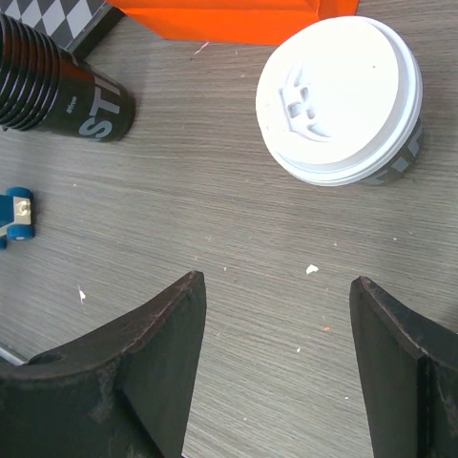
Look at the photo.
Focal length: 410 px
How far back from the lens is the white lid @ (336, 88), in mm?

I'd estimate 209 mm.

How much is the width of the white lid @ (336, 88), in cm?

Something like 8.5 cm.

